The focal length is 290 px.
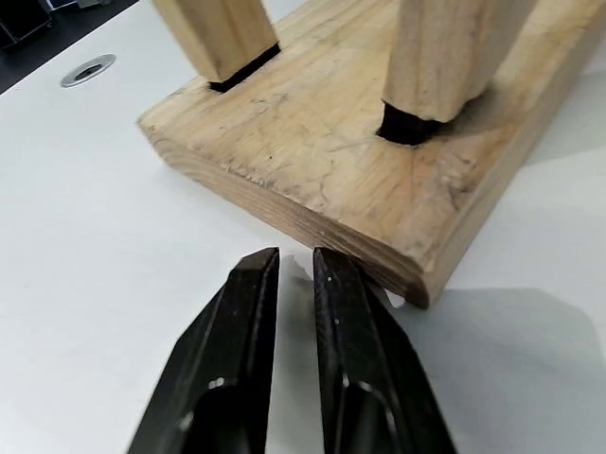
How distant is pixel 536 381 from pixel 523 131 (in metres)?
0.07

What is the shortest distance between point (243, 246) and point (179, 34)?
10.9cm

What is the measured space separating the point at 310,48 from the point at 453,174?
0.367ft

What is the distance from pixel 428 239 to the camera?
70 mm

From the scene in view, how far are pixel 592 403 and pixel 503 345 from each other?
0.02m

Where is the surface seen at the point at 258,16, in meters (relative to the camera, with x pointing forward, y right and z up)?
(0.149, -0.023, 0.118)

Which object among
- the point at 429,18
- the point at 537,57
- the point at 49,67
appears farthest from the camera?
the point at 49,67

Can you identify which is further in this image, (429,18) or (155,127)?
(155,127)

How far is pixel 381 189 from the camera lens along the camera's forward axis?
81mm

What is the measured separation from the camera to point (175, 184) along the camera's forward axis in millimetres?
156

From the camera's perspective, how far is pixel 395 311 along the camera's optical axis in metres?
0.09

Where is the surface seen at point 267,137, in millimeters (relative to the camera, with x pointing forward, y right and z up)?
(110, -14, 40)

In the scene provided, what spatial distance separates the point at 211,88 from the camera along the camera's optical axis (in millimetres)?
150

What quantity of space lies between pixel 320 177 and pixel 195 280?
67 mm

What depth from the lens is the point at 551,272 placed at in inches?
3.53

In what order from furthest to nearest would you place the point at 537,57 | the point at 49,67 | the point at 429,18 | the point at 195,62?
the point at 49,67 > the point at 195,62 > the point at 537,57 > the point at 429,18

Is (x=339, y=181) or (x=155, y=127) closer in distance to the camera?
(x=339, y=181)

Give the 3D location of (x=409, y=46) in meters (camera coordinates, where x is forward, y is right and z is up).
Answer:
(0.071, 0.026, 0.048)

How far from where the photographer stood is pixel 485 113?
8.7 cm

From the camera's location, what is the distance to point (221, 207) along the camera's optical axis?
14.0cm

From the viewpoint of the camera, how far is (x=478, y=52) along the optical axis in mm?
68

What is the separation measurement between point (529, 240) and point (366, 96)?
7.7cm

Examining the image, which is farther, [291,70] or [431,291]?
[291,70]
